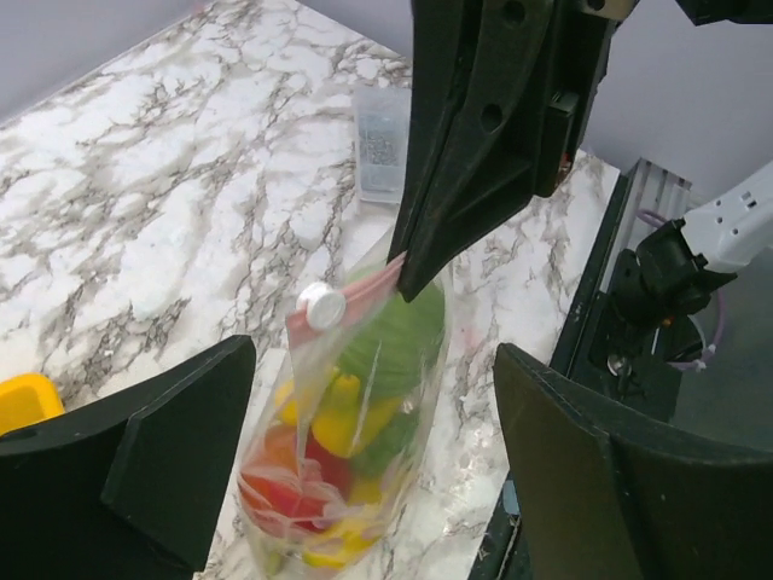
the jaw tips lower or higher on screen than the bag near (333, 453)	Higher
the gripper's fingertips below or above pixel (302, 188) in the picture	Below
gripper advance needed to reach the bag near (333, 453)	3 centimetres
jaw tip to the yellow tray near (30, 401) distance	38 centimetres
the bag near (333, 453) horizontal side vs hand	Left
